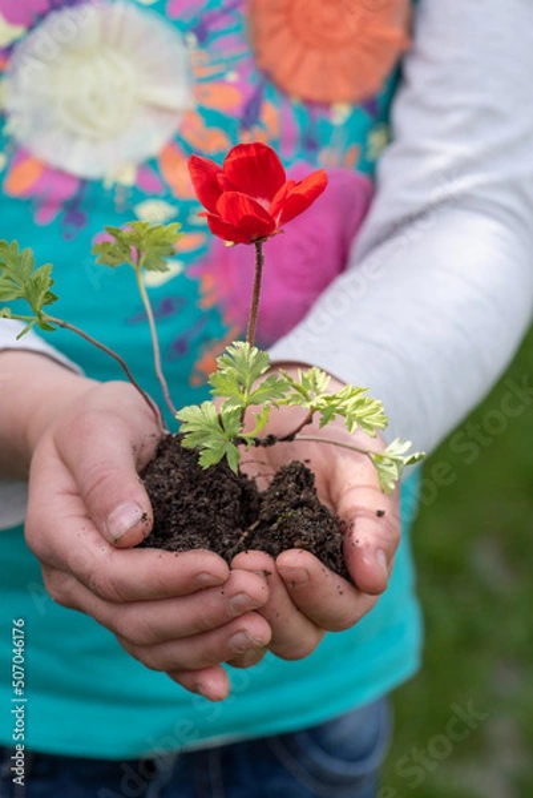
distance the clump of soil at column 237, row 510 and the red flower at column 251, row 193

The 3D distance between the clump of soil at column 237, row 510 and the red flower at column 251, row 193 comes to 14.0 centimetres.

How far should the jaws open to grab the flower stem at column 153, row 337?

For the flower stem at column 153, row 337, the width is 0.2 centimetres.

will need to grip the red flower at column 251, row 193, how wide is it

The real width of the red flower at column 251, row 193 is roughly 4.8 centimetres.

